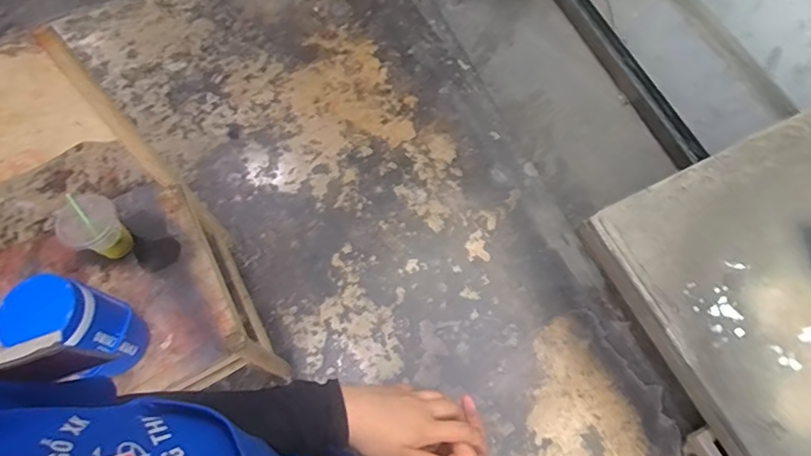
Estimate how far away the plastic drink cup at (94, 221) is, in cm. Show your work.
Endpoints: (55, 233), (131, 234)
Real size ≈ 15.8 cm
Apparent size = √((131 - 55)² + (234 - 233)²) = 76 px
Focal length ≈ 530 px
Distance = focal length · real size / apparent size = 530 · 15.8 / 76 = 110.2 cm
